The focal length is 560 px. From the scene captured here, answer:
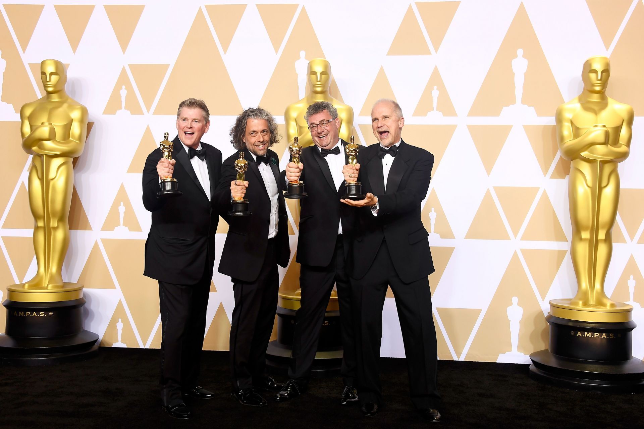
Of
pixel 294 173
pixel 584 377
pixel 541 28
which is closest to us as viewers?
pixel 294 173

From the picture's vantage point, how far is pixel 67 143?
4.49 meters

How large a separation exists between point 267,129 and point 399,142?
2.55ft

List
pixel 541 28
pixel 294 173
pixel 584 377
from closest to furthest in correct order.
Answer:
pixel 294 173 → pixel 584 377 → pixel 541 28

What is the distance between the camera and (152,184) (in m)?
3.00

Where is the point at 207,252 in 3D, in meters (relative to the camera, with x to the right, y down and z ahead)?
(-0.66, 0.22, 3.22)

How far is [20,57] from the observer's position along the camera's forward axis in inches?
200

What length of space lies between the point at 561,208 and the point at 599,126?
0.83 meters

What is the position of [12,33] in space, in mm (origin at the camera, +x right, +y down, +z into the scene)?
(-2831, -1656, 5074)

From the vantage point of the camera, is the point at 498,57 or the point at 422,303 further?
the point at 498,57

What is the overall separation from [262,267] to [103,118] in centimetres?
265

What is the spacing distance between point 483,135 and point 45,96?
3761 mm

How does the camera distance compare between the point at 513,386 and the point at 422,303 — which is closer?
the point at 422,303

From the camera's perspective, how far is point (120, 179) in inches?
197

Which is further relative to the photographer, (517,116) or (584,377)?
(517,116)

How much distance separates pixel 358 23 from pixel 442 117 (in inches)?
42.9

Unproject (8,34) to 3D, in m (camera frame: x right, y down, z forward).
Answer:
(-2.86, -1.65, 5.07)

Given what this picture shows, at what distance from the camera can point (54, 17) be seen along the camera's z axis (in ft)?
16.6

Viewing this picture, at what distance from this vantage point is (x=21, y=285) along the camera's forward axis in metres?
4.53

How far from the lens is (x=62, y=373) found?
157 inches

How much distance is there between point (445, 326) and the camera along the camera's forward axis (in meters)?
4.73

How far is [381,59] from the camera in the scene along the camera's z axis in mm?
4777

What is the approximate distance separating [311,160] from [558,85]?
247 centimetres
